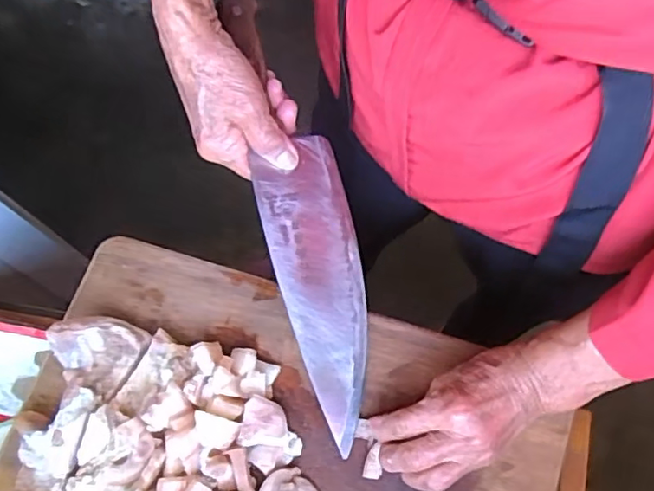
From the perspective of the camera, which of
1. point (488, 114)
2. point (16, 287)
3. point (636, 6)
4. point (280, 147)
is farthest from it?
point (16, 287)

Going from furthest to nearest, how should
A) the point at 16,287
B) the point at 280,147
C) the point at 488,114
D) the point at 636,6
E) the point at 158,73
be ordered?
the point at 158,73
the point at 16,287
the point at 280,147
the point at 488,114
the point at 636,6

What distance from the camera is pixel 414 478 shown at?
37.1 centimetres

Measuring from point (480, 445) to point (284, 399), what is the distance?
15.3cm

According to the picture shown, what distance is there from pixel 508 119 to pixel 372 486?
0.869 feet

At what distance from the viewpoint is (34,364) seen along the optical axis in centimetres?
48.5

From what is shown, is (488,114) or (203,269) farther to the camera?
(203,269)

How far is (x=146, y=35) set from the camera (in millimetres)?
1364

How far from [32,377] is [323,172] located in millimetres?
293

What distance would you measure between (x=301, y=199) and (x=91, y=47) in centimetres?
113.0

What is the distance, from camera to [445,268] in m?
0.740

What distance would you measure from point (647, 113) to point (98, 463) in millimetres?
404

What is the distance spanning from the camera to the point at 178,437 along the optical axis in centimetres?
40.0

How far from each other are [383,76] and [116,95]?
1118 mm

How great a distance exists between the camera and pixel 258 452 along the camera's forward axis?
1.351ft

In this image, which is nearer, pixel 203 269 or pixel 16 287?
pixel 203 269

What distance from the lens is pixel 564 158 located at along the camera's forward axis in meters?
0.312

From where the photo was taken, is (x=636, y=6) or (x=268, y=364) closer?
(x=636, y=6)

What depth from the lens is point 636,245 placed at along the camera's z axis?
1.167ft

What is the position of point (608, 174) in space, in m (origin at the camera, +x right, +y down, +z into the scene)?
(0.155, -0.039, 0.316)

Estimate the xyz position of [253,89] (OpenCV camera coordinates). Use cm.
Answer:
(-4.8, -10.3, 40.4)

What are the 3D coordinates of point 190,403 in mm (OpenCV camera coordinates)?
(-98, 114, 414)

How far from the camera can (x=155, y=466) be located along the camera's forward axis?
1.289ft
